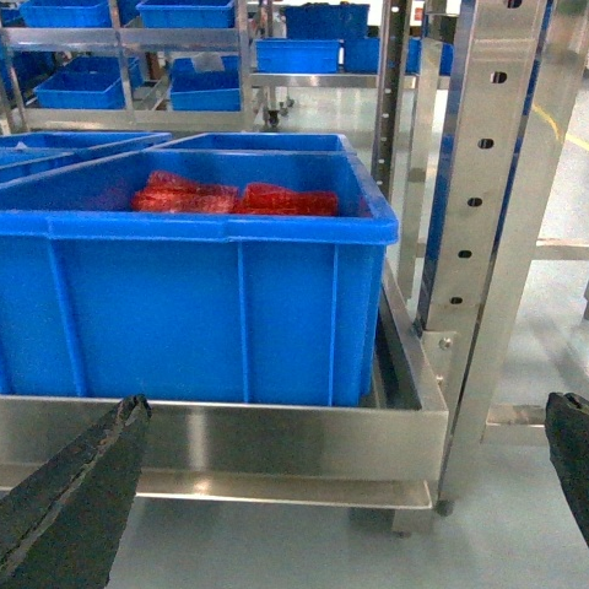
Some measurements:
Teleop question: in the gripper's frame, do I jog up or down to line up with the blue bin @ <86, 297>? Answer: Down.
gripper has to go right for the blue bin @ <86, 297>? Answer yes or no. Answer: No.
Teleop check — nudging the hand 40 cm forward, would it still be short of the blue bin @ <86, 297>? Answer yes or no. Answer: No.
